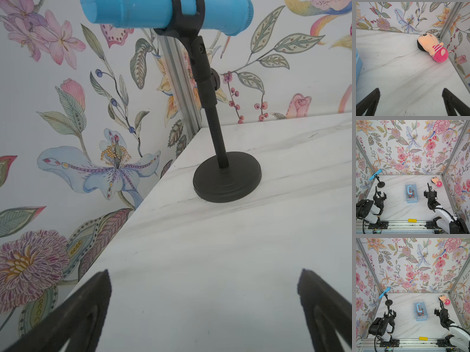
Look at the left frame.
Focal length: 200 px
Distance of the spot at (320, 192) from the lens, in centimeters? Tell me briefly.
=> Around 22.9 centimetres.
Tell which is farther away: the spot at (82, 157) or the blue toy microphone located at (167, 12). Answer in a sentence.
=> The spot at (82, 157) is farther.
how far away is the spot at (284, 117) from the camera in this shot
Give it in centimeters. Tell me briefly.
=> Around 45.5 centimetres.
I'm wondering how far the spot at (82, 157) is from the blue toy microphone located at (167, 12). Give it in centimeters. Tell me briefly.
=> 23.6 centimetres
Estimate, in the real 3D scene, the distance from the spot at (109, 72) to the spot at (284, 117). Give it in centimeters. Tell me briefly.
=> Estimated: 39.8 centimetres.
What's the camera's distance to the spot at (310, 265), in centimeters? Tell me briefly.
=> 17.2 centimetres or so.
